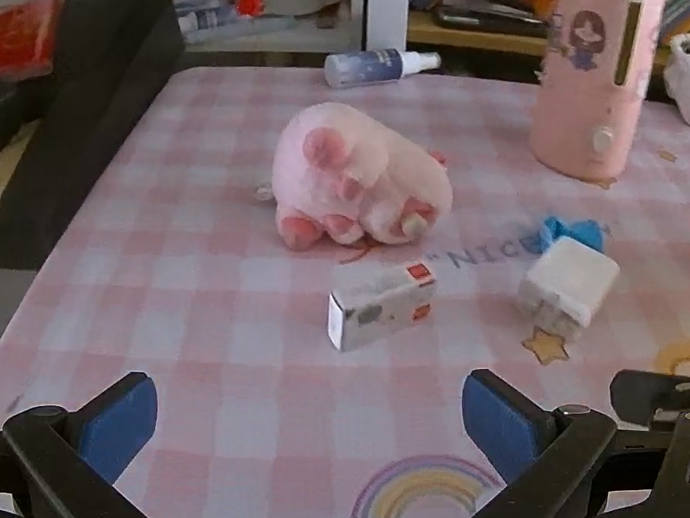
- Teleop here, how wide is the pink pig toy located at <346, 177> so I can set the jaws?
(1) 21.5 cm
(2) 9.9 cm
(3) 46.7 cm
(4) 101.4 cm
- 2
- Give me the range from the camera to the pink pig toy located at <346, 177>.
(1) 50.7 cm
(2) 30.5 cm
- 2
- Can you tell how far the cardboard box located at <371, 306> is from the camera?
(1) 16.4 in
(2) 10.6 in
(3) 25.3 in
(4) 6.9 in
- 2
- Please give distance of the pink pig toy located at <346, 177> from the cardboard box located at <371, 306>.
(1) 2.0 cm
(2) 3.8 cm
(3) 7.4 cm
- 3
